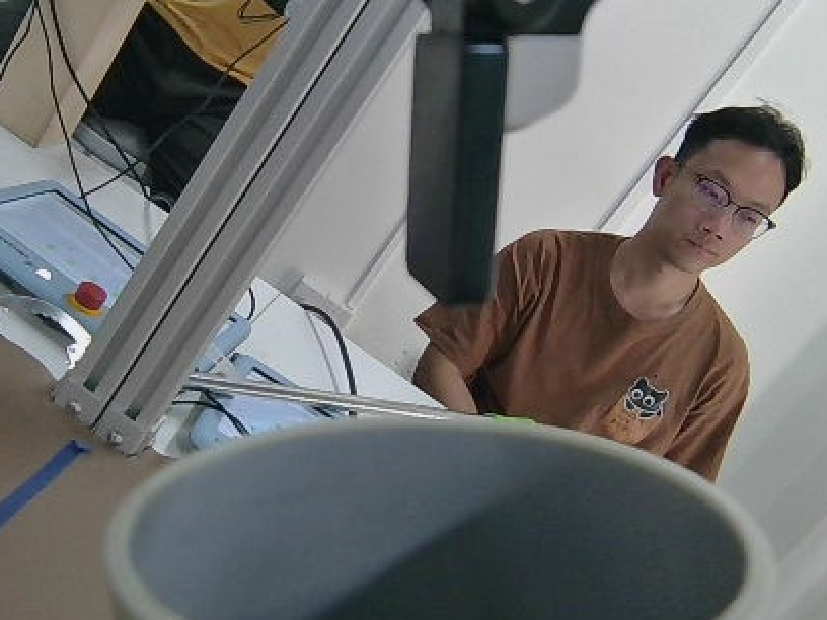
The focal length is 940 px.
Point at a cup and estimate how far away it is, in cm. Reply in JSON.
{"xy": [363, 596], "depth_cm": 15.8}
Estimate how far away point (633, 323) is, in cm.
149.6
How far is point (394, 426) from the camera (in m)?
0.150
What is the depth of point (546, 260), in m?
1.529
